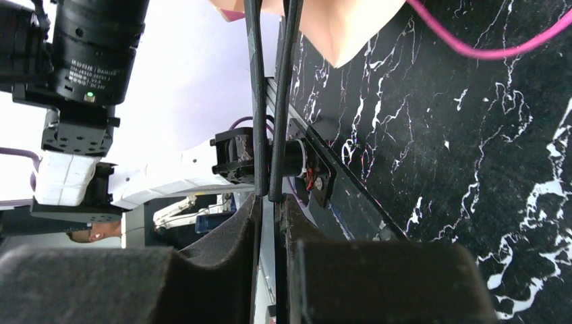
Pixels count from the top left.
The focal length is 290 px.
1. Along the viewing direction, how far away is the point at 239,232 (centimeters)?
9 centimeters
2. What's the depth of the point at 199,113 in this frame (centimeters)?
73 centimeters
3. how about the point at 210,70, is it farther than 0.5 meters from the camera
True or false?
true
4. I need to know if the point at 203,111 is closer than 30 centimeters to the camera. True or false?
false
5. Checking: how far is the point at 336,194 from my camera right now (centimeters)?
41 centimeters
